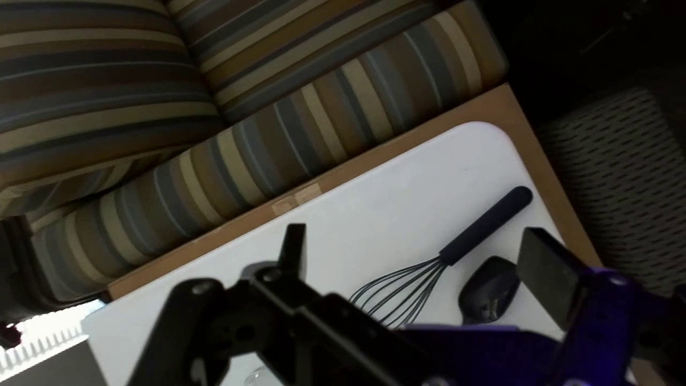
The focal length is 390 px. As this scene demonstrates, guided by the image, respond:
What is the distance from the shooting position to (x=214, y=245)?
527 mm

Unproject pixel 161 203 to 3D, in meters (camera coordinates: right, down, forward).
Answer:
(-0.249, 0.011, 0.538)

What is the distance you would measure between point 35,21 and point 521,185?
66.7 cm

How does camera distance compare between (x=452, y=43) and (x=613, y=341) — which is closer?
(x=613, y=341)

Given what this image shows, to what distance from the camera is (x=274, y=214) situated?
1.679 feet

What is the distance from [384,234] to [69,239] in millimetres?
426

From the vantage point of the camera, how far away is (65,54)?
0.54 m

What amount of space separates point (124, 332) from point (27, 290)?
10.88 inches

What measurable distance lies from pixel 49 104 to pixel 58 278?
23.4cm

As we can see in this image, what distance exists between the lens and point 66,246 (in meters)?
0.53

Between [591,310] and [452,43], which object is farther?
[452,43]

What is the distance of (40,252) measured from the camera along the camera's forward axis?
0.54 m

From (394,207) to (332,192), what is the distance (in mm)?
79

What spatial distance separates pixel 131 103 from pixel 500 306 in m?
0.56

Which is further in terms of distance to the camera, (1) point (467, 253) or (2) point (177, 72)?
(2) point (177, 72)

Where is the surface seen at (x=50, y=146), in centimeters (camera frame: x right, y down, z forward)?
(-37.0, -6.2, 49.7)

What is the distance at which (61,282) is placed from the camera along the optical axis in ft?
1.77

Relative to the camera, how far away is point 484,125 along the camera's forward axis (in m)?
0.46

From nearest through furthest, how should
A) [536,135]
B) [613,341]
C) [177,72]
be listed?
1. [613,341]
2. [536,135]
3. [177,72]

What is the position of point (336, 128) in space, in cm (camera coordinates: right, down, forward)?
(-0.9, -8.8, 52.5)

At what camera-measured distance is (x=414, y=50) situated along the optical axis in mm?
516

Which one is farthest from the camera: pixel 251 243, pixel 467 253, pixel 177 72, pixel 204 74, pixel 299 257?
pixel 204 74

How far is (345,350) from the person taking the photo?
3.17 inches
